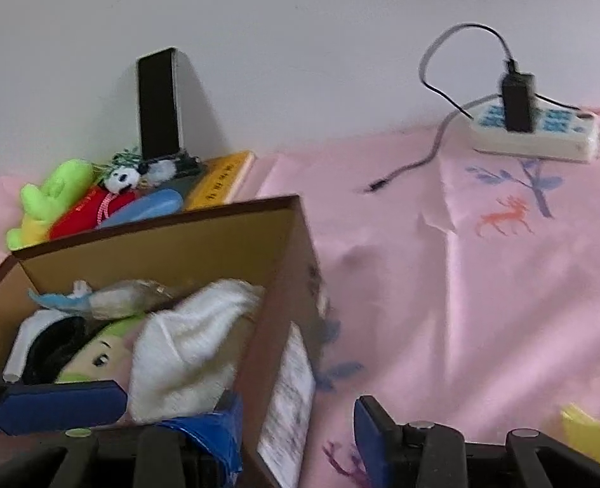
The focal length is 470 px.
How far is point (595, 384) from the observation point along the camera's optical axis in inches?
10.17

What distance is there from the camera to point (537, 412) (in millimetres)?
257

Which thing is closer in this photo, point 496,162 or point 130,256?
point 130,256

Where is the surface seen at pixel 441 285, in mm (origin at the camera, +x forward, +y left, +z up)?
(380, -117, -33)

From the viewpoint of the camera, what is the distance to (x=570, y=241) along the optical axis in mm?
381

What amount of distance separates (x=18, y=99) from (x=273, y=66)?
18.29 inches

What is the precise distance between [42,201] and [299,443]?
0.565 m

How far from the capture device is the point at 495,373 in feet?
0.961

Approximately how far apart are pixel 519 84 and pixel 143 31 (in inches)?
20.25

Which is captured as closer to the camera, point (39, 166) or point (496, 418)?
point (496, 418)

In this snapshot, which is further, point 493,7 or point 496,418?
point 493,7

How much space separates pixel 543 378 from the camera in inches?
10.92

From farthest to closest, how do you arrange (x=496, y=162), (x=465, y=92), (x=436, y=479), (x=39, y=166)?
(x=39, y=166), (x=465, y=92), (x=496, y=162), (x=436, y=479)

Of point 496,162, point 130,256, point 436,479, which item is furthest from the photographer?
point 496,162

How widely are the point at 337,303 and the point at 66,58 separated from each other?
594 millimetres

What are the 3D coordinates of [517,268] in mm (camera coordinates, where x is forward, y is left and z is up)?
(373, -185, -18)

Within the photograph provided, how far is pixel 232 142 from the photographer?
710mm

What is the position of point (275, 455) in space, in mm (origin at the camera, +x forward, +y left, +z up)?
(236, 14, -113)

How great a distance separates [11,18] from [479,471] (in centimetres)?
85.8

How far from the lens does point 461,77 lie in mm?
594

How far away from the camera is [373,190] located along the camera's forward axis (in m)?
0.544

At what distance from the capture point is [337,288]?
42.0cm

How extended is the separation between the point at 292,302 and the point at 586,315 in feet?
0.729
